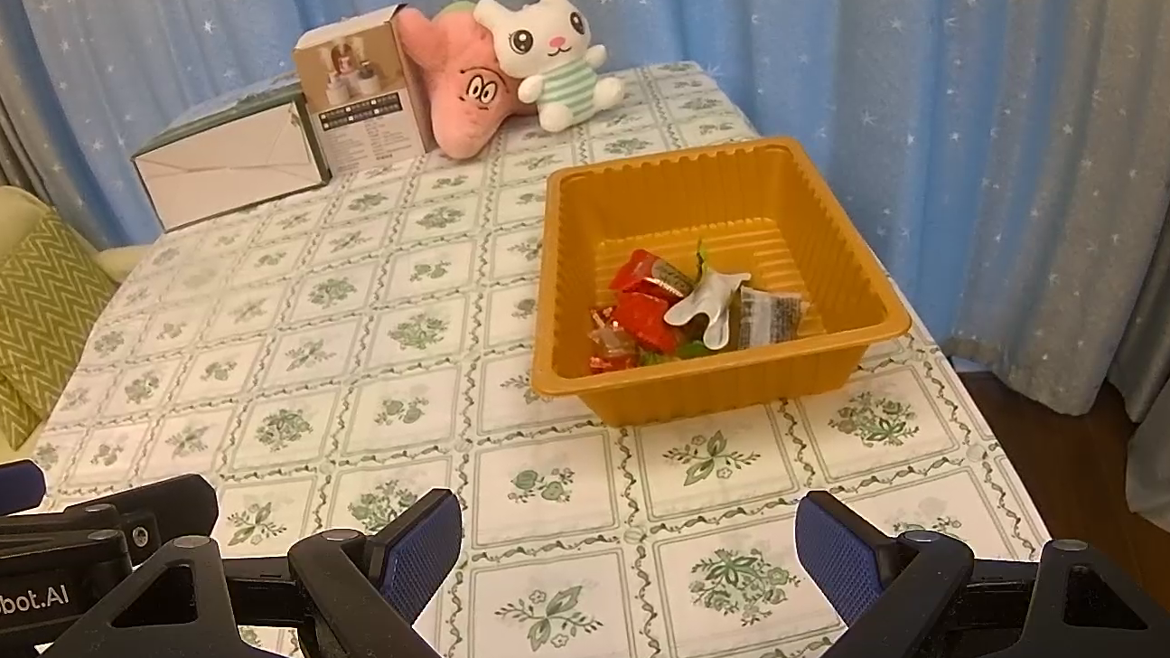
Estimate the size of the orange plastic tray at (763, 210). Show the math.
Real span ≈ 21.5 cm
Opposite edges: (538, 307), (869, 252)
Span in pixels = √((869 − 538)² + (307 − 252)²) = 336 px
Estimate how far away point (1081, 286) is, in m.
1.070
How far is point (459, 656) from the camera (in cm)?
31.3
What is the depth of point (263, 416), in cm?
47.7
